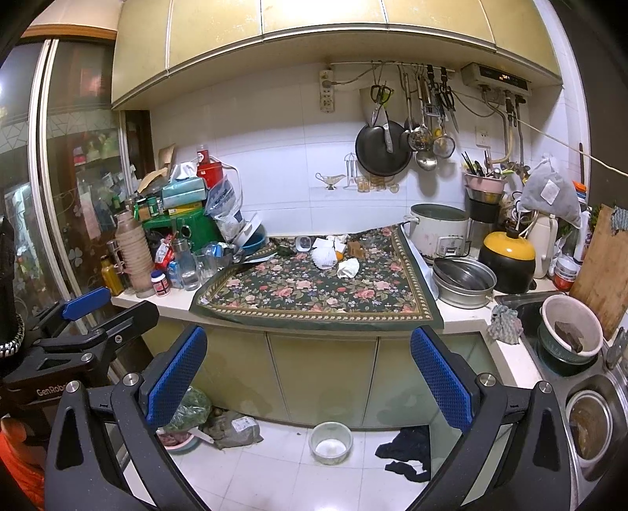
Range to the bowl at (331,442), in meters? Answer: Approximately 0.871 meters
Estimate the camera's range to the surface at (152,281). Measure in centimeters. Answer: Approximately 73.8 centimeters
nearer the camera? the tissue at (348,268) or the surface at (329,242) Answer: The tissue at (348,268)
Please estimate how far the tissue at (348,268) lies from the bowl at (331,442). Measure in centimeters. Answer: Approximately 80.9 centimeters
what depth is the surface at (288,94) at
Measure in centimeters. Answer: Approximately 84.2 centimeters
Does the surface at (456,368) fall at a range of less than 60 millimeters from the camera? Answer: No
